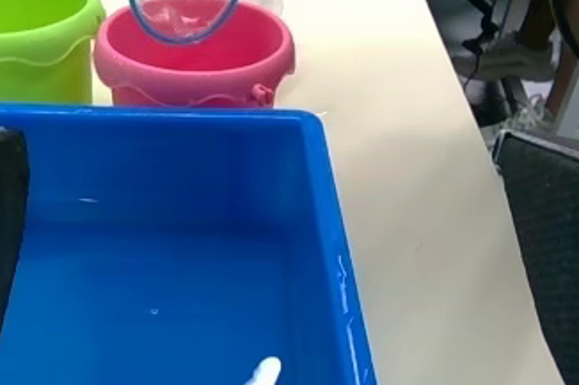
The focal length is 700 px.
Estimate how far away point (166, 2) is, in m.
0.41
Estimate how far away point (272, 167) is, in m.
0.34
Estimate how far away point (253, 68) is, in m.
0.35
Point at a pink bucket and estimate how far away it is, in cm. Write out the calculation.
Pixel: (240, 48)
Opposite edges: (95, 55), (293, 55)
Size in pixels = 293 - 95 = 198 px
True size ≈ 10.6 cm
Distance = focal length * true size / size in pixels = 700 * 10.6 / 198 = 37.5 cm
